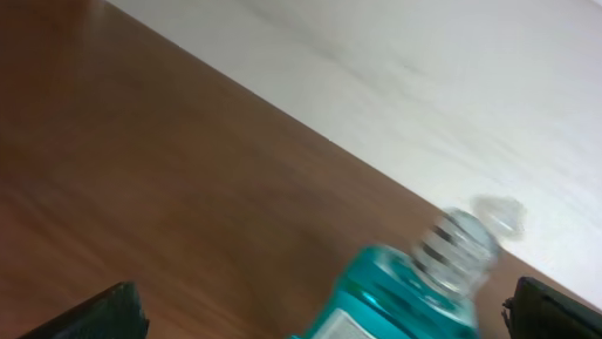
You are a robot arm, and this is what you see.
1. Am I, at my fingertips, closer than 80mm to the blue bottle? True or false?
False
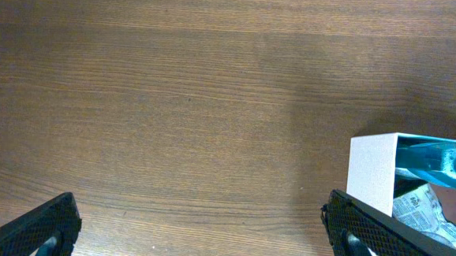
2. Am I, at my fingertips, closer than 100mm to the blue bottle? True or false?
False
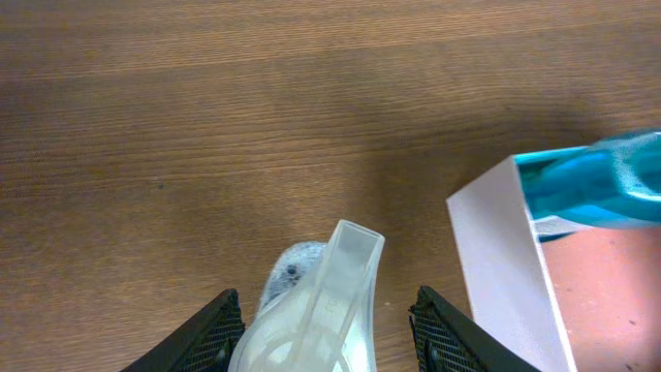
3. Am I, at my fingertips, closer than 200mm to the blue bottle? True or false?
True
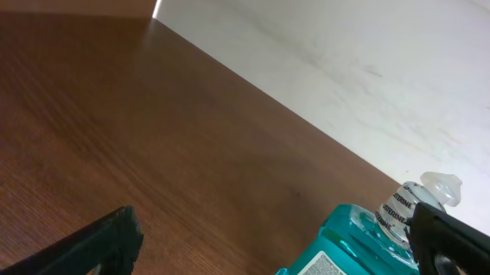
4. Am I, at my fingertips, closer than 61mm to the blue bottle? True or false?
False
